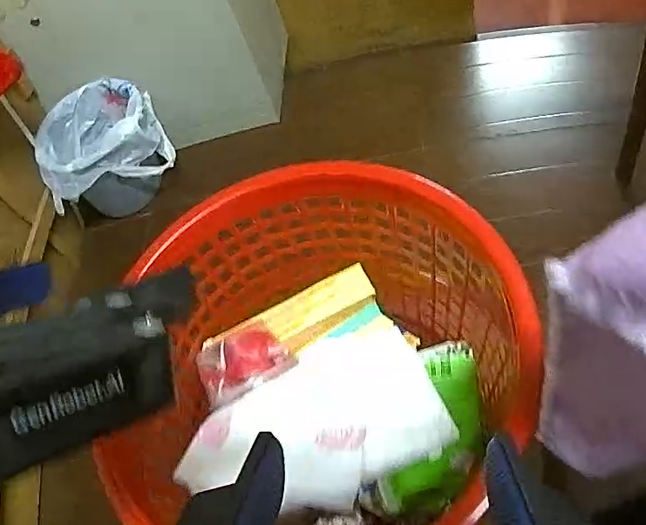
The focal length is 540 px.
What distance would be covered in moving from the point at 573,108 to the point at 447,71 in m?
0.317

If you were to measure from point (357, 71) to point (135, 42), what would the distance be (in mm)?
555

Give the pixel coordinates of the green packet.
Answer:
[439, 460]

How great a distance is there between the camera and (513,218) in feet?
2.994

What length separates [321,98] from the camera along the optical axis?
1.239 meters

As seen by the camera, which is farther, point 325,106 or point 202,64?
point 325,106

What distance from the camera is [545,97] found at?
1.092 m

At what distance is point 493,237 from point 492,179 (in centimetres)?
80.4

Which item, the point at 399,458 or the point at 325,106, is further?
the point at 325,106

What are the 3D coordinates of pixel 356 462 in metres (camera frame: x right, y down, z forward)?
(0.012, 0.080, 0.204)

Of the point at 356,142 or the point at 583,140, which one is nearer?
the point at 583,140

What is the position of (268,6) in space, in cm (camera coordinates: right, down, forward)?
(-15.0, -63.5, 122.4)

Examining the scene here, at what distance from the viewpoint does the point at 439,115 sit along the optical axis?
1.118 meters

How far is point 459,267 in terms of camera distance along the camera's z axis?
10.05 inches

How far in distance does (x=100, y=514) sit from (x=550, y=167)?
1.033m

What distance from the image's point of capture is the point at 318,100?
4.055 feet

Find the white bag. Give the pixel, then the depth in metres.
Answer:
[332, 414], 0.221 metres

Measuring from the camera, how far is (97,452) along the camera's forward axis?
21.1cm

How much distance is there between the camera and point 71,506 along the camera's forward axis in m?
0.800
